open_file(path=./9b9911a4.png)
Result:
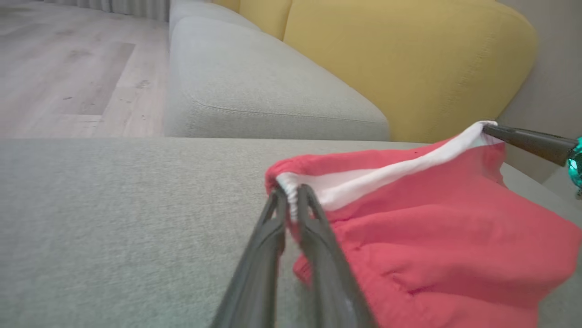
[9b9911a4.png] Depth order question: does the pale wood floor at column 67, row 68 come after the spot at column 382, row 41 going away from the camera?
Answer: yes
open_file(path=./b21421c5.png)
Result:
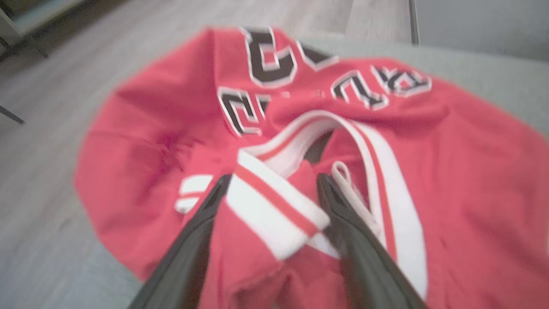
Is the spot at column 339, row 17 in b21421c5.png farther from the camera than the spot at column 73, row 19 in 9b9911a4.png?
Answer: no
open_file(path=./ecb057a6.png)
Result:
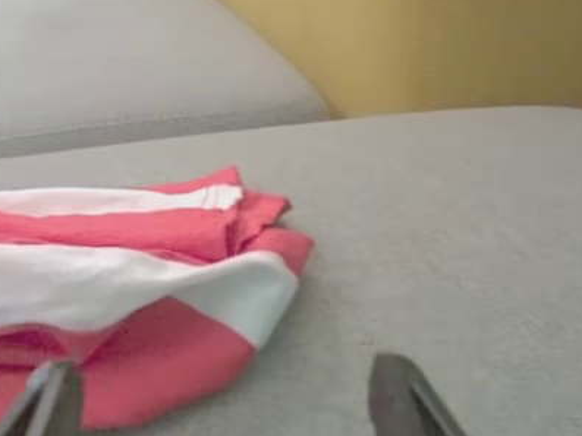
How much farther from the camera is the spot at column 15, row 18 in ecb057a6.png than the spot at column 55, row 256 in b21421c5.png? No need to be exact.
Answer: 58 centimeters
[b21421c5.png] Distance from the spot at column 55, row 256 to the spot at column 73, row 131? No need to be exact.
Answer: 48 centimeters
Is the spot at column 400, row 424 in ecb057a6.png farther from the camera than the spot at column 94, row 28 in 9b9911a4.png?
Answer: no
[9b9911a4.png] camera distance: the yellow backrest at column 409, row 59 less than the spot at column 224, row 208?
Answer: no
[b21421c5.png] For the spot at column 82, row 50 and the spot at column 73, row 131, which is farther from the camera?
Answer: the spot at column 82, row 50
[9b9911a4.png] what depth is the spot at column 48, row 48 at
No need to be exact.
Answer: 122 centimeters
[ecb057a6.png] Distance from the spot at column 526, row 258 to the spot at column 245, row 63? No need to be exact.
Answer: 57 centimeters
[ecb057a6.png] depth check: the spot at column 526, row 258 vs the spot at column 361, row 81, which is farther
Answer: the spot at column 361, row 81
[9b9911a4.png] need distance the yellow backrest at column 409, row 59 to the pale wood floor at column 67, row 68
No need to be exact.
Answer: 158 centimeters
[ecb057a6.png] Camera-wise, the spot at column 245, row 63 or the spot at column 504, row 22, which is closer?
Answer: the spot at column 504, row 22
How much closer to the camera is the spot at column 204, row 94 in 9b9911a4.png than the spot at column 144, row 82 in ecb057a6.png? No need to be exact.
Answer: 35 centimeters
